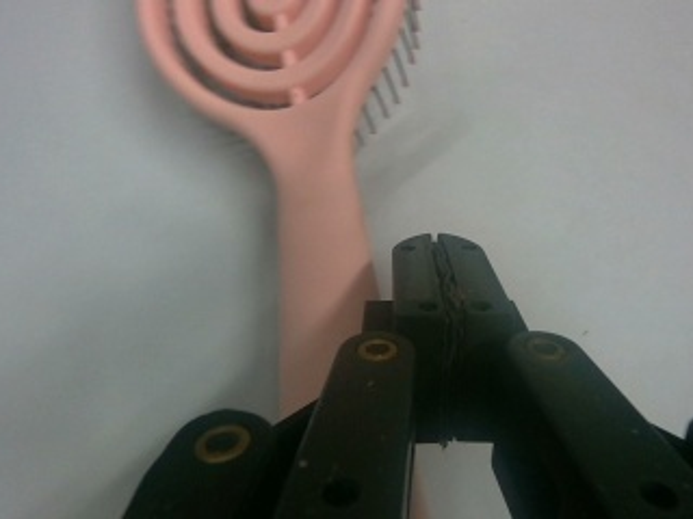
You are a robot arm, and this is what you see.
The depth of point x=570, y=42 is 6in.
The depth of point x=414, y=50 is 6in.
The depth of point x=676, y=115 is 6in.
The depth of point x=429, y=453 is 4in.
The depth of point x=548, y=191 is 6in.
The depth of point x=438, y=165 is 6in.
